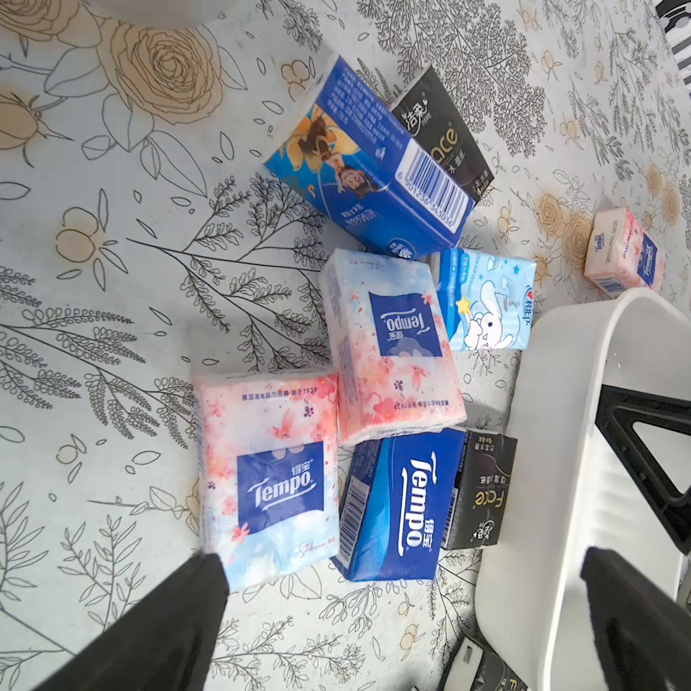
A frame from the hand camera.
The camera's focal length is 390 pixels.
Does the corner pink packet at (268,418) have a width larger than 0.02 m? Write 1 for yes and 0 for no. 1
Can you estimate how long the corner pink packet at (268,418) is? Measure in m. 0.075 m
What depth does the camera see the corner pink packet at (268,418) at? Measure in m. 0.145 m
